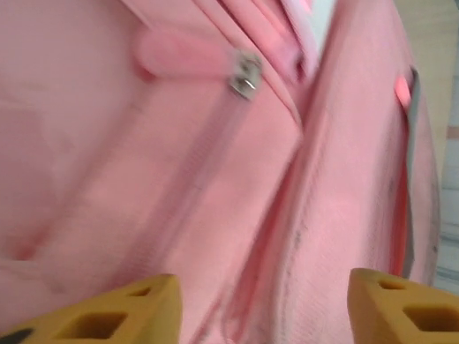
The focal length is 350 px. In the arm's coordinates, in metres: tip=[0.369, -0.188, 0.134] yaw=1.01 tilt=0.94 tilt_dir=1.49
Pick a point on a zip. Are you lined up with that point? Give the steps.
Zip: pixel (200, 155)
Where the gripper would land, going straight down: (80, 220)
Offset right in the picture ~ 0.012 m
Offset up in the picture ~ 0.035 m
Picture right, in the arm's axes = (cos(yaw), sin(yaw)) = (cos(1.01), sin(1.01)) = (0.532, 0.847)
Picture up, in the arm's axes = (-sin(yaw), cos(yaw)) = (-0.847, 0.532)
Move = offset right * picture right + offset up * picture up = 0.012 * (0.532, 0.847) + 0.035 * (-0.847, 0.532) = (-0.023, 0.029) m
Target = tip + move = (0.369, -0.188) + (-0.023, 0.029) = (0.346, -0.159) m
Length of the move = sqrt((-0.023)**2 + 0.029**2) = 0.037 m
Lined up (within 0.02 m)? 0.037 >= 0.02, so no
